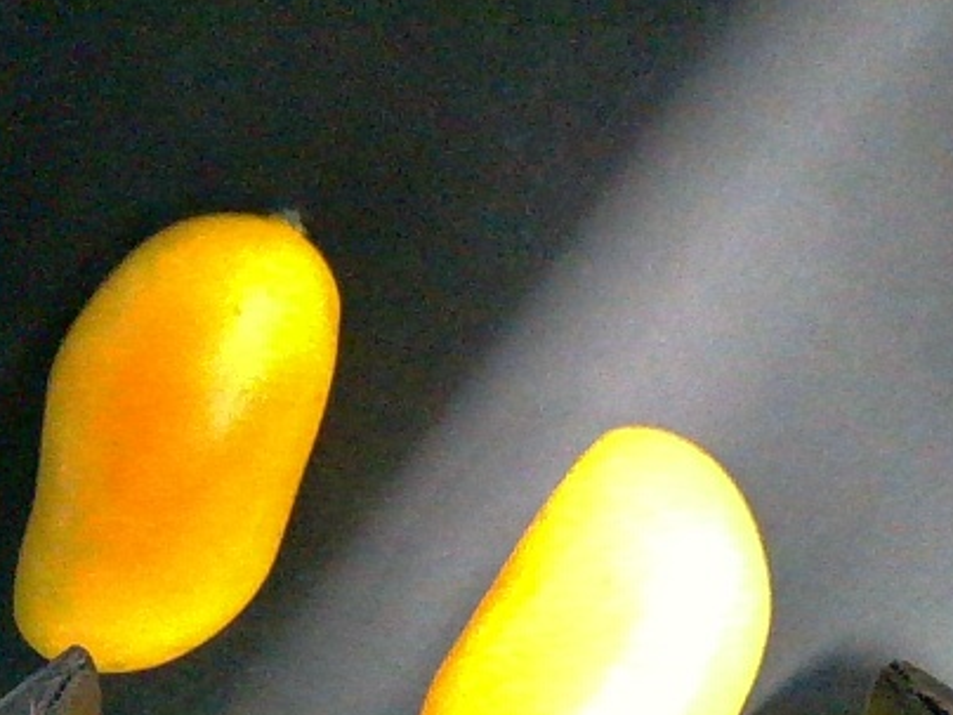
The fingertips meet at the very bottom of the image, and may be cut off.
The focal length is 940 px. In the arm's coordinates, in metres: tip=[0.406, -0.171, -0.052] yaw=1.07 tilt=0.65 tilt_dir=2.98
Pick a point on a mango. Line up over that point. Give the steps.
Mango: at (590, 692)
Spot straight below the gripper: (554, 627)
Error right in the picture ≈ 0.008 m
Error up in the picture ≈ -0.012 m
Picture right, in the arm's axes = (cos(yaw), sin(yaw)) = (cos(1.07), sin(1.07)) = (0.480, 0.877)
Picture up, in the arm's axes = (-sin(yaw), cos(yaw)) = (-0.877, 0.480)
Move = error right × picture right + error up × picture up = 0.008 × (0.480, 0.877) + (-0.012) × (-0.877, 0.480) = (0.014, 0.001) m
Goal = tip + move = (0.406, -0.171) + (0.014, 0.001) = (0.420, -0.170) m
Length of the move = √(0.014² + 0.001²) = 0.014 m
Lined up to begin with (within 0.02 m)? 0.014 < 0.02, so yes
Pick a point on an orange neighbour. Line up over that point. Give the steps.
Orange neighbour: at (182, 444)
Spot straight below the gripper: (554, 627)
Error right in the picture ≈ -0.080 m
Error up in the picture ≈ 0.038 m
Picture right, in the arm's axes = (cos(yaw), sin(yaw)) = (cos(1.07), sin(1.07)) = (0.480, 0.877)
Picture up, in the arm's axes = (-sin(yaw), cos(yaw)) = (-0.877, 0.480)
Move = error right × picture right + error up × picture up = -0.080 × (0.480, 0.877) + 0.038 × (-0.877, 0.480) = (-0.072, -0.052) m
Goal = tip + move = (0.406, -0.171) + (-0.072, -0.052) = (0.334, -0.223) m
Length of the move = √((-0.072)² + (-0.052)²) = 0.089 m
Lined up to begin with (within 0.02 m)? 0.089 ≥ 0.02, so no
